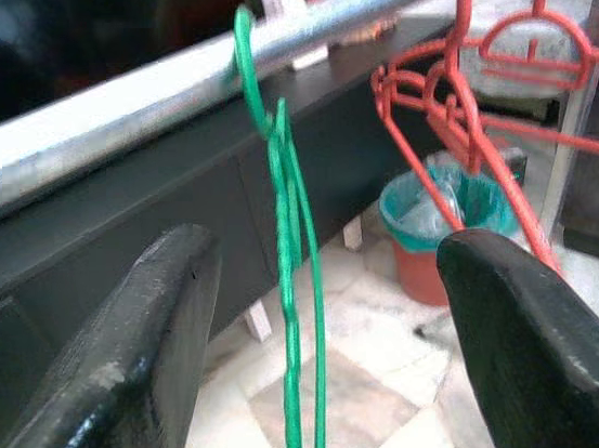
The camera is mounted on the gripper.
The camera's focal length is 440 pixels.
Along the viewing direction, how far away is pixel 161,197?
Approximately 66 cm

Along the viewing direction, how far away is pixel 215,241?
Approximately 10 cm

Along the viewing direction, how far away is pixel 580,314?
Approximately 7 cm

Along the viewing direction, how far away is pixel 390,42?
Approximately 100 cm

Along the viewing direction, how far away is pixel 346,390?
Approximately 93 cm

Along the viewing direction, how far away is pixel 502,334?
Approximately 7 cm

